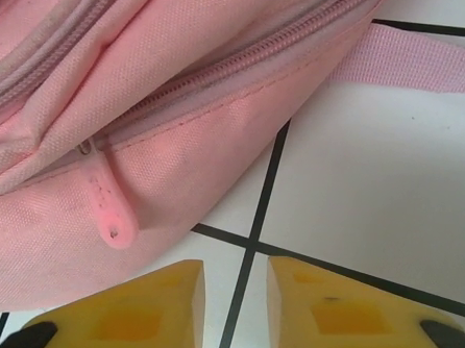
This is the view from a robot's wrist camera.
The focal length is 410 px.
the 3d offset from hand to the pink strap @ (x=392, y=56) in hand frame
No need to be exact.
=> That's 0.06 meters to the right, 0.03 meters up and 0.09 meters forward.
